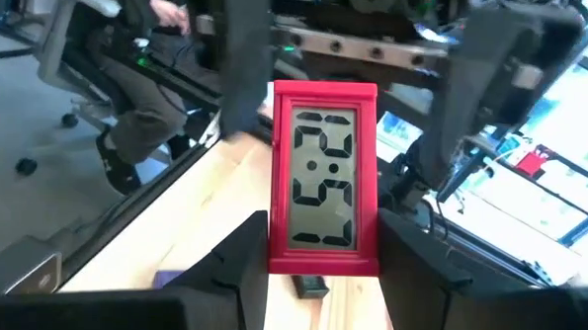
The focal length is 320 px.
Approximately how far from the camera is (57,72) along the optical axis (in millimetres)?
1149

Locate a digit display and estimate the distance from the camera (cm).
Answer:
(324,177), 10.4 cm

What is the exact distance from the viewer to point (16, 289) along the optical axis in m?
0.200

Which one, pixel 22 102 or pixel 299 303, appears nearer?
pixel 299 303

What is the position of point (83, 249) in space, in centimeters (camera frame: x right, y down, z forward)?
(-19.1, 7.7, 28.9)

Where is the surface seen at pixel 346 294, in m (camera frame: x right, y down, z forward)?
(0.066, 0.163, 0.400)

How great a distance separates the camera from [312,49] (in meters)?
0.164

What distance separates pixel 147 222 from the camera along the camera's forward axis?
34.7cm

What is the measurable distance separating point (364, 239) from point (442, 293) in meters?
0.037

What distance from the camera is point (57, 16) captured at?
1.049m

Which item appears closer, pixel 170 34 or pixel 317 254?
pixel 317 254

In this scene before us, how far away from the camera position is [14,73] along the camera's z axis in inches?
67.90

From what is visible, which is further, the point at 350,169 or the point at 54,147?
the point at 54,147

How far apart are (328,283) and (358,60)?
31.3cm

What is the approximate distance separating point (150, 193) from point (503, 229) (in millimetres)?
3821

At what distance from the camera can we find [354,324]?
36.9 cm

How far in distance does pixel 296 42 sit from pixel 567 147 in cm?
418.2

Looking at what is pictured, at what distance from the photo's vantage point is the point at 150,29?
61.2cm
